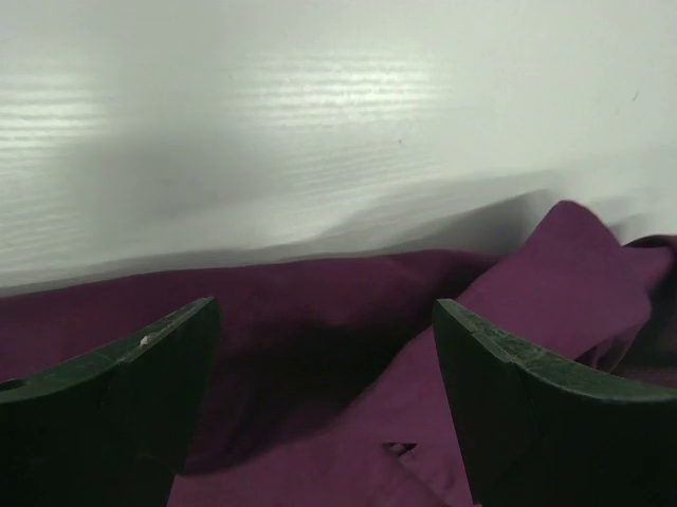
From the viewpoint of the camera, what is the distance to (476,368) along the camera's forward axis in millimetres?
109

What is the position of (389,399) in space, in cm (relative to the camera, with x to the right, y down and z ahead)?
(2.1, 6.0, 17.7)

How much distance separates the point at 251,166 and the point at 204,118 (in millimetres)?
27

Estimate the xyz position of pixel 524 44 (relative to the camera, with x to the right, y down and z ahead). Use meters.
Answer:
(0.101, -0.118, 0.226)

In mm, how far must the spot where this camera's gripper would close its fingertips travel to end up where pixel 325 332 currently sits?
72

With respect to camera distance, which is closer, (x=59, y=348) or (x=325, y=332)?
(x=59, y=348)

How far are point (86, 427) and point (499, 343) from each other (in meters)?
0.088

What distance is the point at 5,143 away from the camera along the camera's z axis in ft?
0.480

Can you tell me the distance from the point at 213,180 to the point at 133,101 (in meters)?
0.042

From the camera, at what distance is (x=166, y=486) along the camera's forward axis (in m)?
0.110

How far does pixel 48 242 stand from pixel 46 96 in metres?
0.055

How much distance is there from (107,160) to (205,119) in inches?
1.65

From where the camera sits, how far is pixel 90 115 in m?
0.155

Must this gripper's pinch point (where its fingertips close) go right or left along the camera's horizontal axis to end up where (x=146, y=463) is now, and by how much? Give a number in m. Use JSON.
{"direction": "left", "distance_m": 0.041}

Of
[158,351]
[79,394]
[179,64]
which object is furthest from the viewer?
[179,64]

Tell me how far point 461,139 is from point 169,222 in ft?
0.519

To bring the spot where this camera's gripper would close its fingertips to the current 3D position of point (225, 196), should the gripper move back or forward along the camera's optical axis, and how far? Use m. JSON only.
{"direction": "forward", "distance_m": 0.036}

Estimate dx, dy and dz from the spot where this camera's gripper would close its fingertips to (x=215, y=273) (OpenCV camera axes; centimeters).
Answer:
(-5.3, -1.0, 4.4)

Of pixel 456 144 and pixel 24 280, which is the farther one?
pixel 456 144

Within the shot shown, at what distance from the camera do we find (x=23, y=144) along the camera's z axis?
0.149m

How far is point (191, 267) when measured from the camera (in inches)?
7.51

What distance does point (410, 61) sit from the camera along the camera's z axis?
201 mm

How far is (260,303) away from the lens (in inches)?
7.96

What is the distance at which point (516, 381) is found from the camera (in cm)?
8.4

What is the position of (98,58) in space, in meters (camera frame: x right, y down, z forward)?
(-0.090, -0.075, 0.152)

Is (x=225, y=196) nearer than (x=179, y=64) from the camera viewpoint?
No

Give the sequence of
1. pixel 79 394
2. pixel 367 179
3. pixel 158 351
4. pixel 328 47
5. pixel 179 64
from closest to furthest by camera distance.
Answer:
pixel 79 394, pixel 158 351, pixel 179 64, pixel 328 47, pixel 367 179
